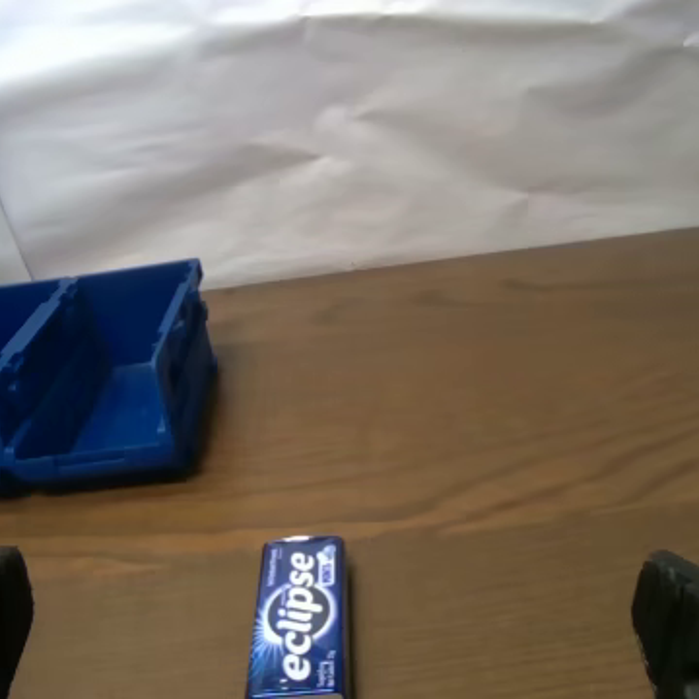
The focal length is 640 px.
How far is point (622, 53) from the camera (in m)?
0.534
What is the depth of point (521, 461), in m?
0.364
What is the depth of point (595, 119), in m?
0.560
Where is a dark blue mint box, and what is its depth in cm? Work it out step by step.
Pixel: (299, 639)
Opposite edges: (255, 617), (348, 617)
Apparent size = 348 - 255 = 93 px
Real size ≈ 3.9 cm
Distance = focal length * real size / apparent size = 640 * 3.9 / 93 = 26.8 cm
